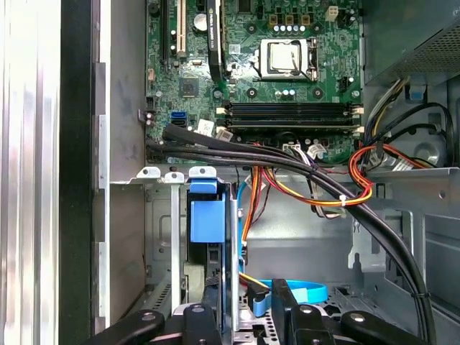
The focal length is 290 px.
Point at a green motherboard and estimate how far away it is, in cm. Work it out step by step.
Location: (181, 85)
Opposite edges: (146, 70), (360, 70)
Size in pixels = 360 - 146 = 214 px
Physical size ≈ 24.5 cm
Depth = focal length * physical size / size in pixels = 290 * 24.5 / 214 = 33.2 cm
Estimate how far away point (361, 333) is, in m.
0.099
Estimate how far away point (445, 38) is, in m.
0.227
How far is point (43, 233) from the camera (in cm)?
33.6
